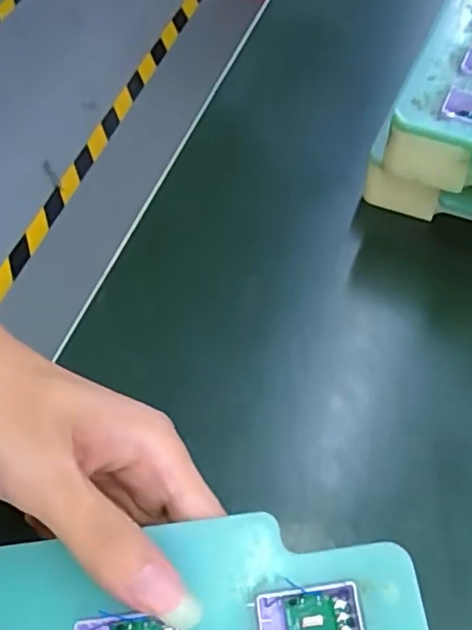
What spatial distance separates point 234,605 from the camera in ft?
0.53

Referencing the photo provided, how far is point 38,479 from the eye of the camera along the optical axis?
0.17m

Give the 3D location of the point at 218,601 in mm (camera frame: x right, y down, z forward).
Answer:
(-5, 88, 163)

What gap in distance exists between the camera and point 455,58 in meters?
0.28

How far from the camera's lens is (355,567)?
16.7cm

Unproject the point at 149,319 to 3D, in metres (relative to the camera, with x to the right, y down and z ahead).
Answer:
(-0.044, 0.004, 0.294)

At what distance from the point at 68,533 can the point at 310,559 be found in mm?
75

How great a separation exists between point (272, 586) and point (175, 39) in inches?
73.62

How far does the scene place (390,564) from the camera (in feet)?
0.55

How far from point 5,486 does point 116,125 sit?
1.46 meters

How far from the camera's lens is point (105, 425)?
18.1 centimetres

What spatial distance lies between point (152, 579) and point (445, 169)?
211 mm

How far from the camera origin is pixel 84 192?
1.44 meters

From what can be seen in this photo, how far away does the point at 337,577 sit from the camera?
6.51 inches

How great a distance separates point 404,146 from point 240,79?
149 mm

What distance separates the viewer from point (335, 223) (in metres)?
0.32

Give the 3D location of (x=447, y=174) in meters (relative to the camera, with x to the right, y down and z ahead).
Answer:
(0.095, -0.061, 0.262)
